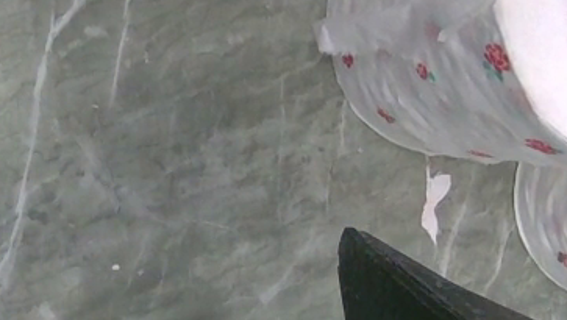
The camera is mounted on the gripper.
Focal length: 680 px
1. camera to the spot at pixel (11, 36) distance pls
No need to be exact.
26 cm
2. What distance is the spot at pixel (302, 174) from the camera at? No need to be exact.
31 cm
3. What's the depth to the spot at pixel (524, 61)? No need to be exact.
20 cm
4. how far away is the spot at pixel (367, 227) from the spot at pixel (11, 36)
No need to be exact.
18 cm
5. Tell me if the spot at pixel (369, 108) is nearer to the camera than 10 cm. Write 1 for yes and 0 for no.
0
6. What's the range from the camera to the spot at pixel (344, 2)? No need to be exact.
29 cm
